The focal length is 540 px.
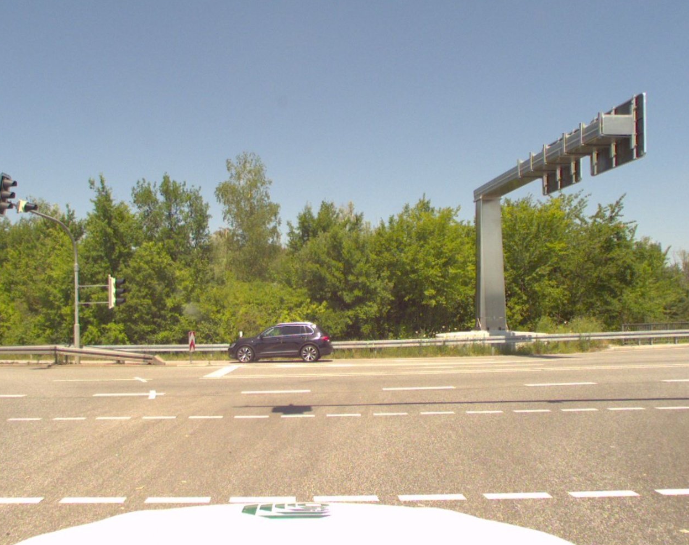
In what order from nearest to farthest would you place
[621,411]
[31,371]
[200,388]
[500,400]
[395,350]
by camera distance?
[621,411]
[500,400]
[200,388]
[31,371]
[395,350]

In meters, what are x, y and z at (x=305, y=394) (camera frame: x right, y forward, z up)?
(-0.77, 10.14, -2.31)

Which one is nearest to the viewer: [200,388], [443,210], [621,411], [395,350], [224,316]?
[621,411]

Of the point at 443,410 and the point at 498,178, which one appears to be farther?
the point at 498,178

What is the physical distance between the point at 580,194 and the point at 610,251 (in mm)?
4226

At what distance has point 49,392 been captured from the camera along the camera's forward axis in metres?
10.8

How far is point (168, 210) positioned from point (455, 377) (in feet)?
81.3

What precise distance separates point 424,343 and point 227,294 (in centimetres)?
1114

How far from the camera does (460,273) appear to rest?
1097 inches

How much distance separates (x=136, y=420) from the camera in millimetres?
7445

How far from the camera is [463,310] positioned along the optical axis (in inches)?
1336

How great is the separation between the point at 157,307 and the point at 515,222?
2139cm

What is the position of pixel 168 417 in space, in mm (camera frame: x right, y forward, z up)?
(-2675, 7728, -2148)

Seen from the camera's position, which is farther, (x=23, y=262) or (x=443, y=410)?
(x=23, y=262)

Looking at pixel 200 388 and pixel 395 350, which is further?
pixel 395 350

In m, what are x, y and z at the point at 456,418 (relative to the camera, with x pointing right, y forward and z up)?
(1.51, 7.62, -2.01)

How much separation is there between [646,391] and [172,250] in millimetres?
28937

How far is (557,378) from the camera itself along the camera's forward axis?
12834 millimetres

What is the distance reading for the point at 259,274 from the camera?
1505 inches

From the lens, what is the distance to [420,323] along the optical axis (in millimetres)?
29331

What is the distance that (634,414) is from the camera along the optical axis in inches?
308

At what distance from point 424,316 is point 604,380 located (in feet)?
63.3

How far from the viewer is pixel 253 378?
13.9m
